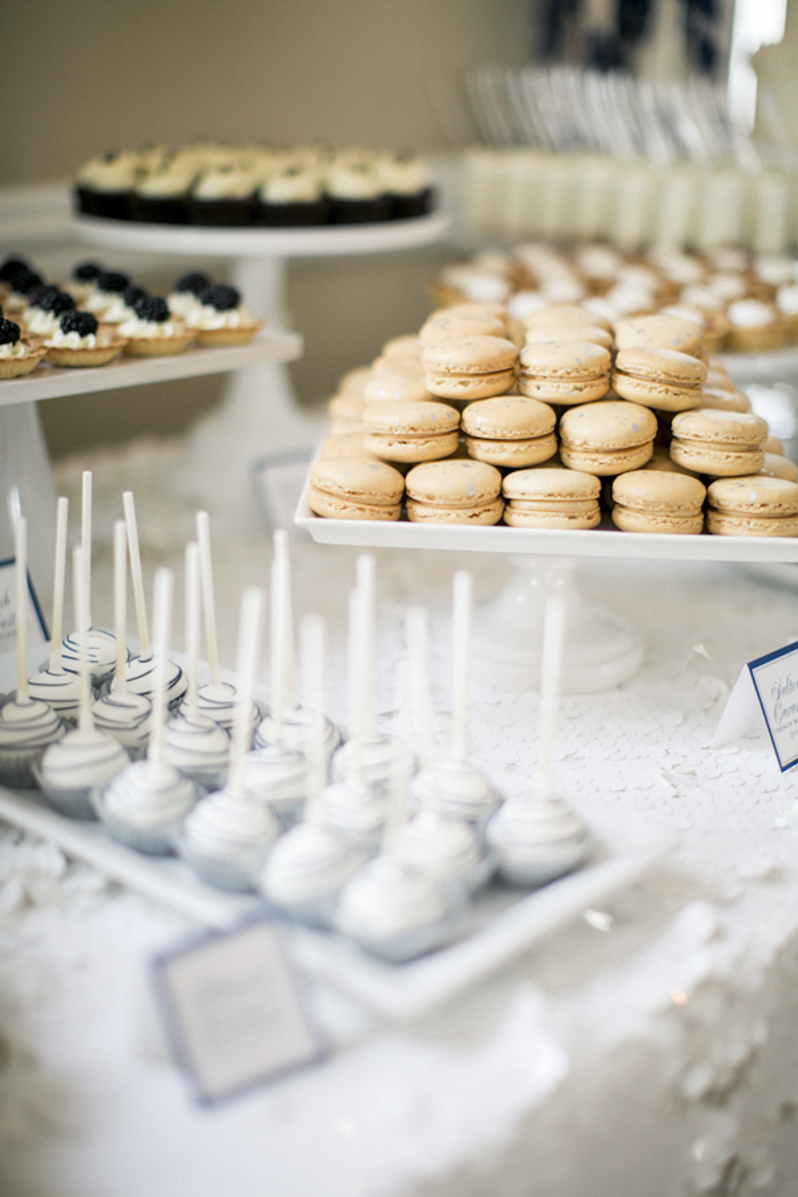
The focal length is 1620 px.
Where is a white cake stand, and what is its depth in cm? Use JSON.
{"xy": [264, 293], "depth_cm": 117.0}
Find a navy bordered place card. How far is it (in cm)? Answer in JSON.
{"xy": [236, 1010], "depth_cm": 58.6}
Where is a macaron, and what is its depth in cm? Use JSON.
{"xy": [510, 431], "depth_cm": 79.4}
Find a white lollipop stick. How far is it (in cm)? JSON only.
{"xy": [160, 665], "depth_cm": 64.6}
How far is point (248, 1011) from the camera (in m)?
0.586
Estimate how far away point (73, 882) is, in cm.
68.1
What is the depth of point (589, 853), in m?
0.658
